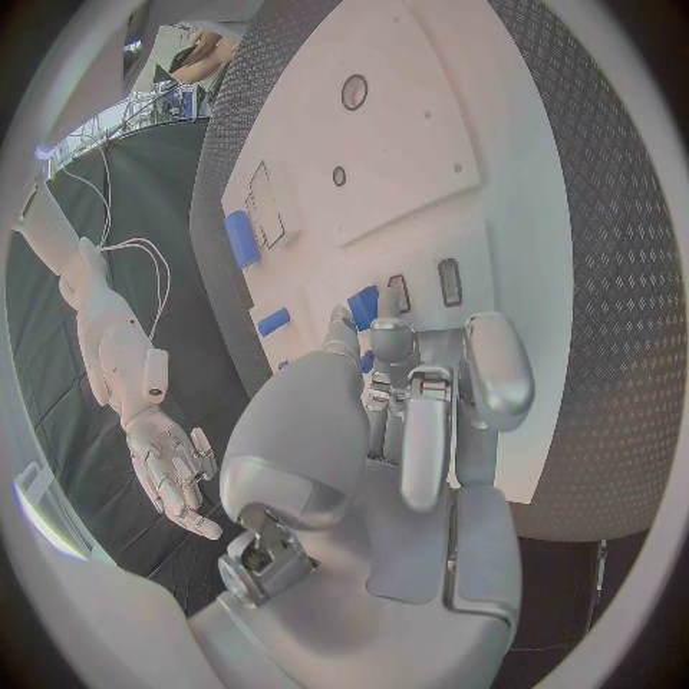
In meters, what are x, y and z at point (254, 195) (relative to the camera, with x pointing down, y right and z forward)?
(-0.132, -0.101, 0.177)

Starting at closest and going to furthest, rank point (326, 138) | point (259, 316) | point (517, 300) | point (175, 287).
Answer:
point (517, 300)
point (326, 138)
point (259, 316)
point (175, 287)

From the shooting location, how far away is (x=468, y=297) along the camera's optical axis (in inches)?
4.05

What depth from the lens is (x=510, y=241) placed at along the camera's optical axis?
3.11 inches

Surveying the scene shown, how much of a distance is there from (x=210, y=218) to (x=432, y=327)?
461 mm

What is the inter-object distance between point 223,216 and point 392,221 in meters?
0.334

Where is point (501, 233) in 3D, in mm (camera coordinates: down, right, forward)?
(-50, 86, 81)

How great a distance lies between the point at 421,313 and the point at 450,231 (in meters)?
0.048

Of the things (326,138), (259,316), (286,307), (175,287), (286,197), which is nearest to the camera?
(326,138)

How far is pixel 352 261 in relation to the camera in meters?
0.155

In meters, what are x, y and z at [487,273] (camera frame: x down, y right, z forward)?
(-0.033, 0.080, 0.091)

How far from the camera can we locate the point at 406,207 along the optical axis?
0.350ft

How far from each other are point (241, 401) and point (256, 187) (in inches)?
42.98

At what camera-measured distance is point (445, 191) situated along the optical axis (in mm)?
88

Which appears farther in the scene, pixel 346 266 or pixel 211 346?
pixel 211 346

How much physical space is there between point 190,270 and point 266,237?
1.066 m

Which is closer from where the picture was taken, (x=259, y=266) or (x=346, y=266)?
(x=346, y=266)

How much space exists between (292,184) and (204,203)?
0.338m

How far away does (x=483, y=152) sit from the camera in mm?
69

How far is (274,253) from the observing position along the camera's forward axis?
8.75 inches

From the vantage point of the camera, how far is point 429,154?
8.4cm

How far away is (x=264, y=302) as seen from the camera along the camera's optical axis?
0.866 feet

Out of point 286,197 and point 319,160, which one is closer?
point 319,160
